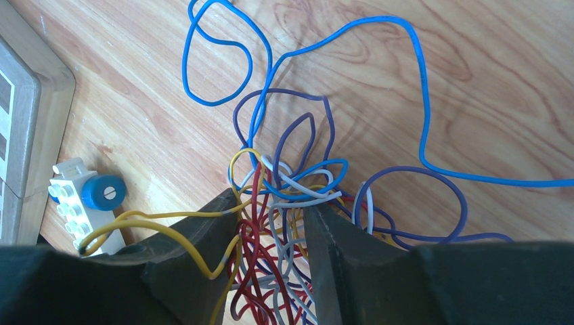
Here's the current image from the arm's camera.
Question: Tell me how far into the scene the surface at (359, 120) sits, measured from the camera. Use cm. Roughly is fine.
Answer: About 13 cm.

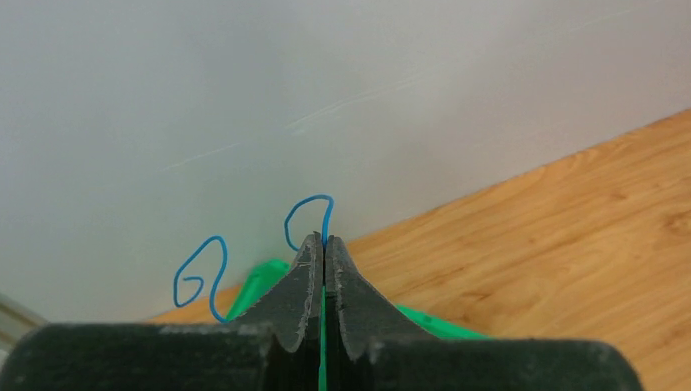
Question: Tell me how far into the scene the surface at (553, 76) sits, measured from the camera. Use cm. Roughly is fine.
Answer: About 49 cm.

